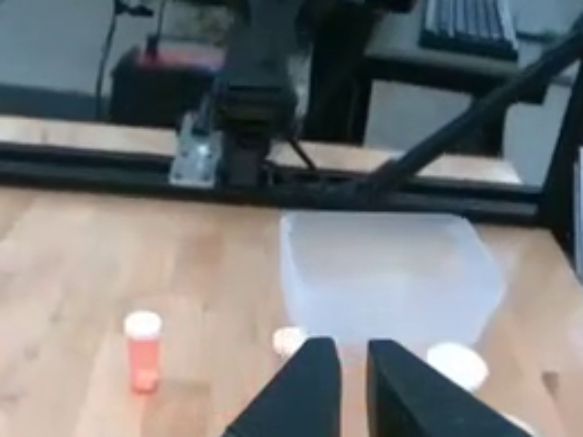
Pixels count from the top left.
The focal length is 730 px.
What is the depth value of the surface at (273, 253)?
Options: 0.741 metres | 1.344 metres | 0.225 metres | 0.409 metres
0.741 metres
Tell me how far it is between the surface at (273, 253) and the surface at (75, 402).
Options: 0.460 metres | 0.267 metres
0.267 metres
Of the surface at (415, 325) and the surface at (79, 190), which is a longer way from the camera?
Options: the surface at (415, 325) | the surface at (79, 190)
the surface at (79, 190)
